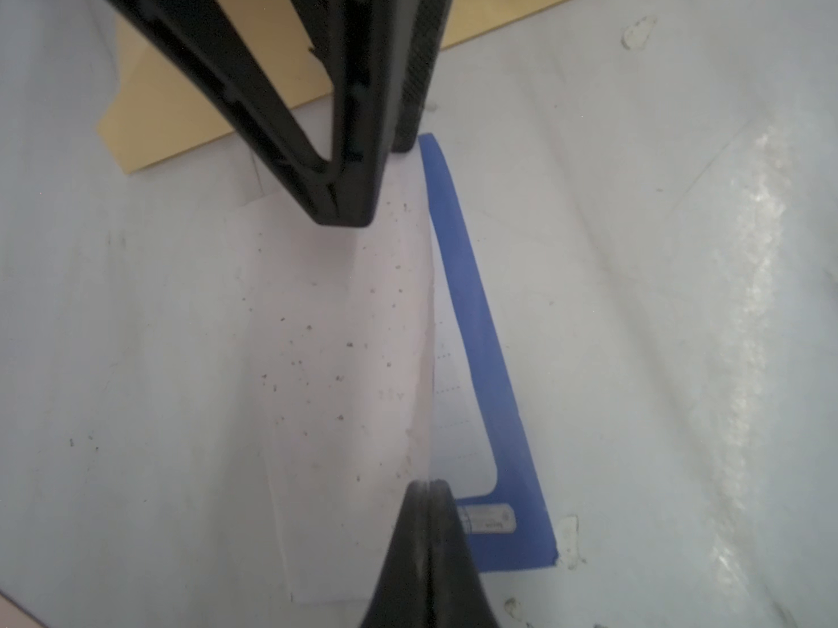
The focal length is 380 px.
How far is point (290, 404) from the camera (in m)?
0.131
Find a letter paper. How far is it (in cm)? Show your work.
Location: (339, 339)
Edges: (262, 414), (500, 346)
Apparent size = √((500 − 262)² + (414 − 346)²) = 248 px
Actual size ≈ 8.5 cm
Depth = focal length × actual size / apparent size = 380 × 8.5 / 248 = 13.0 cm
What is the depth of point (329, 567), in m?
0.124
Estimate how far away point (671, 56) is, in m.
0.111
